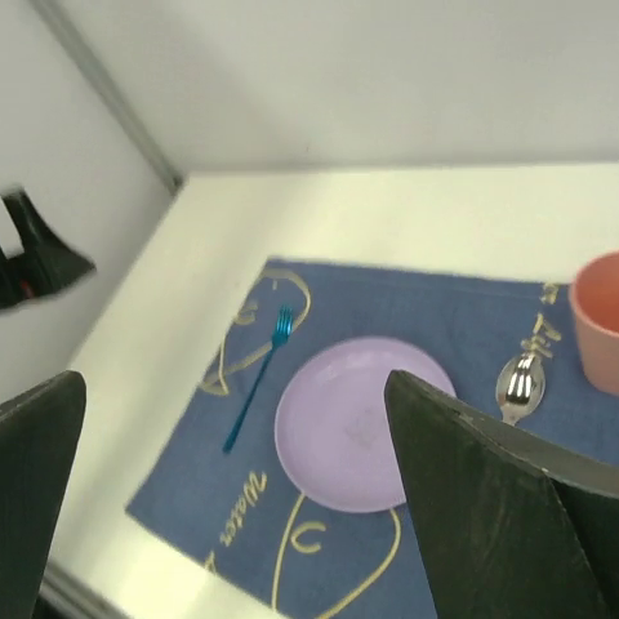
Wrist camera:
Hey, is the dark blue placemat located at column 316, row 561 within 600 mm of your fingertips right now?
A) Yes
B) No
A
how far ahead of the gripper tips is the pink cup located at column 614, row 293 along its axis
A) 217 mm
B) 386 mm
A
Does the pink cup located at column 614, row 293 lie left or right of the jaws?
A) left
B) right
B
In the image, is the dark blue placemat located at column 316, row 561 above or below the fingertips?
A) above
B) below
B
